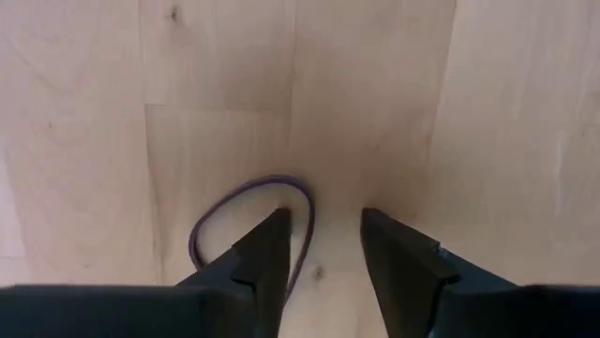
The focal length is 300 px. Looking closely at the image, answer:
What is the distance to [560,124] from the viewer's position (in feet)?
0.281

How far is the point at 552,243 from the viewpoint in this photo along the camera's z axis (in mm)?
98

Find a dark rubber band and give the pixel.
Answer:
(248, 221)

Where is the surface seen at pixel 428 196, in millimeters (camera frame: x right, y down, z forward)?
(38, 7, 92)

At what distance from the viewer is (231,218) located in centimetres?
9.3

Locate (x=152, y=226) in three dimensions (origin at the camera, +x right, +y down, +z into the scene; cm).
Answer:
(-4.6, 1.7, 9.3)

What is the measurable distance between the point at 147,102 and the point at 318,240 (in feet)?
0.208

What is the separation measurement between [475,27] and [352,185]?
0.052 m

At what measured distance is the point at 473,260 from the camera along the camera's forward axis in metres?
0.099

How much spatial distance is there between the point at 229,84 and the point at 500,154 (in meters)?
0.080

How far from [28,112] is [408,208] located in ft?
0.364

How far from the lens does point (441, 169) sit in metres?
0.089

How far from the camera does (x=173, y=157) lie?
8.7 centimetres

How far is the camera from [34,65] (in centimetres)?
7.8

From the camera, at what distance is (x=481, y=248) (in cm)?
9.8
